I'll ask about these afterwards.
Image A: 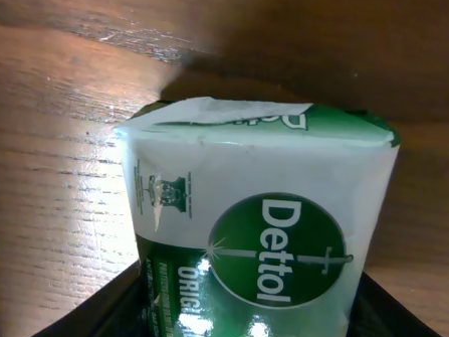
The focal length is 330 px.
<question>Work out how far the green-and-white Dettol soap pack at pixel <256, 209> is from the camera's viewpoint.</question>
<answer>2.5 inches</answer>
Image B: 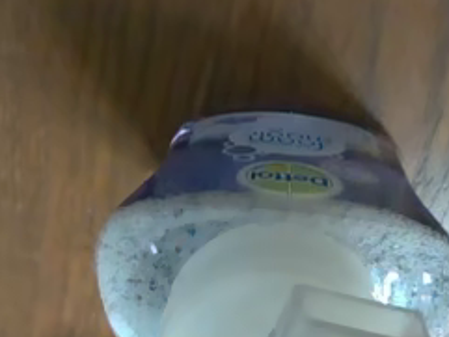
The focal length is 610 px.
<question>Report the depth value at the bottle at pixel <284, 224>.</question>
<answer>5.0 inches</answer>
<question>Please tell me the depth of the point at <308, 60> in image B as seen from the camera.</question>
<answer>8.2 inches</answer>
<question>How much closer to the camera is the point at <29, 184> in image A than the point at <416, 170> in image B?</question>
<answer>4.4 inches</answer>
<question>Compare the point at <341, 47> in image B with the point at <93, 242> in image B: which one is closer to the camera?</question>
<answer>the point at <341, 47> in image B</answer>
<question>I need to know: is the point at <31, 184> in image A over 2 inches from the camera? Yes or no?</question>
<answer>yes</answer>
